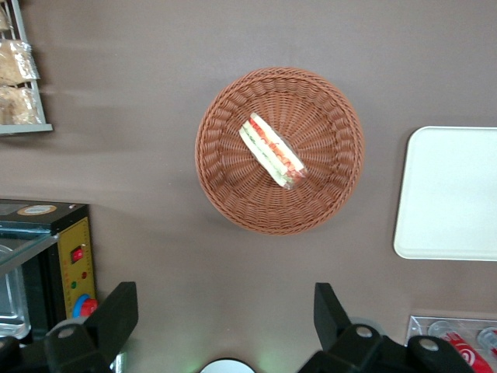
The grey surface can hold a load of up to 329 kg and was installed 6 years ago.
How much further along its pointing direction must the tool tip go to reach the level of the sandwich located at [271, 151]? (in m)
roughly 0.336 m

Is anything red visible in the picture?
Yes, there is.

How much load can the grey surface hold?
It can hold up to 329 kg.

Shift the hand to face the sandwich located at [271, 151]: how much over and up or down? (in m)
right 0.047 m, up 0.061 m

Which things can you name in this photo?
There is a wicker basket, a wrapped sandwich, a white tray, a rack of wrapped food, a black and yellow machine, red cans and black gripper parts.

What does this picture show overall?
It is a view from above of a grey surface with a wrapped sandwich in a round wicker basket, surrounded by a white tray, a machine and other food items, with black gripper parts at the bottom.

